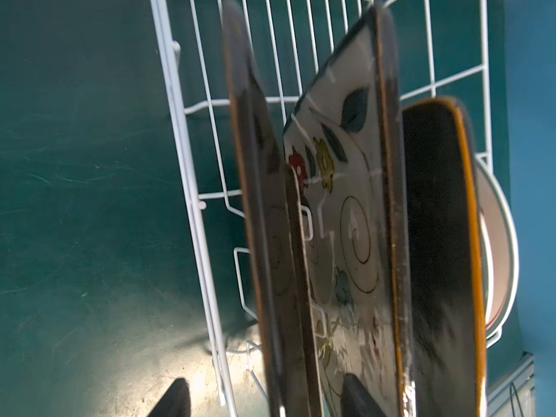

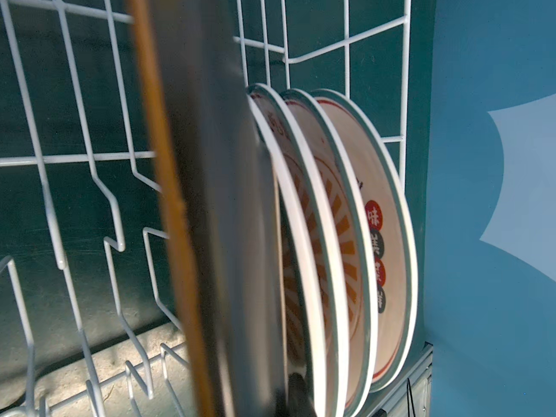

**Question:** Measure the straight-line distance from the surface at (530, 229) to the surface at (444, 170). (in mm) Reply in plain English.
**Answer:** 158 mm

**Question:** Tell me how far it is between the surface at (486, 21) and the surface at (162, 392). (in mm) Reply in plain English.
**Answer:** Somewhere around 657 mm.

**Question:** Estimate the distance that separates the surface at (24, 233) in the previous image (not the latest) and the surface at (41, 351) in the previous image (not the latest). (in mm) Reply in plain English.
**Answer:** 87 mm or so.

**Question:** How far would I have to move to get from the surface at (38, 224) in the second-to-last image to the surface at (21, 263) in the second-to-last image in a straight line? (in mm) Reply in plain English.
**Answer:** The distance is about 29 mm.

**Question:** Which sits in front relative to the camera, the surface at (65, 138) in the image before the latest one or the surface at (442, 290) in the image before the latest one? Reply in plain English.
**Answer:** Looks like the surface at (442, 290) in the image before the latest one.

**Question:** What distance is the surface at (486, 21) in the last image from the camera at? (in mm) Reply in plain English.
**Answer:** About 481 mm.

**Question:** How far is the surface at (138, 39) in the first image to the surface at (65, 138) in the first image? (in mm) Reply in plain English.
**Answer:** It comes to 97 mm.

